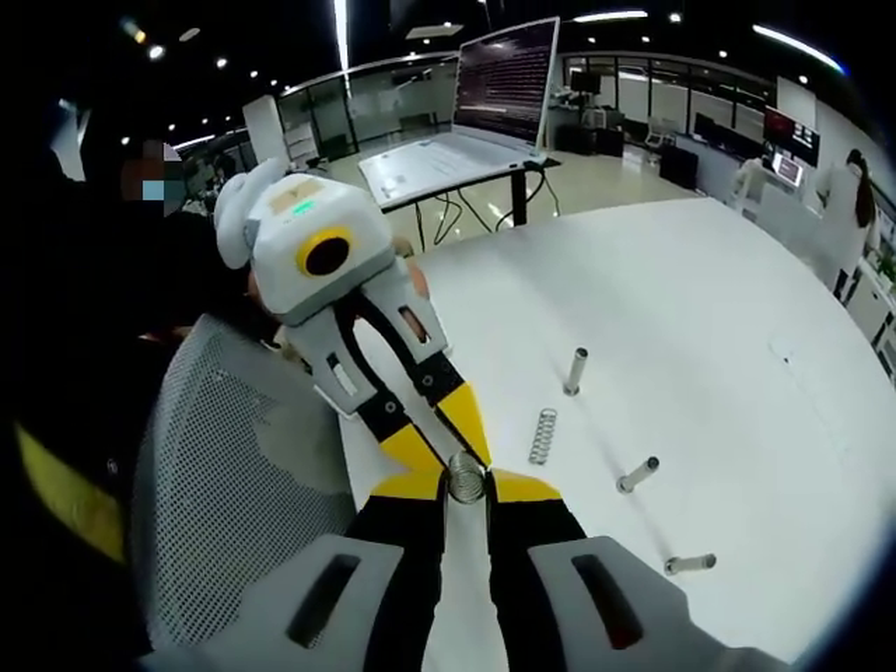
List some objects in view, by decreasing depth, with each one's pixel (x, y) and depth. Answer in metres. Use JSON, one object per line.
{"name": "grey mesh chair", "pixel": [660, 130], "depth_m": 3.030}
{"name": "metal pin", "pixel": [571, 387], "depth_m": 0.272}
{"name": "metal pin", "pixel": [626, 485], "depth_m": 0.195}

